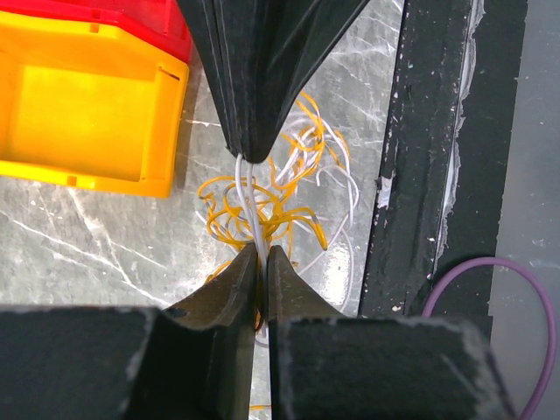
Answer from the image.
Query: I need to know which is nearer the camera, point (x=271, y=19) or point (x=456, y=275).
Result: Point (x=271, y=19).
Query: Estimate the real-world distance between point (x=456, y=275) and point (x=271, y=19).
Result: 29 centimetres.
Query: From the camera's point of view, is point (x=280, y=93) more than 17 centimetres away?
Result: Nope.
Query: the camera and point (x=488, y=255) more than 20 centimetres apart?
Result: Yep.
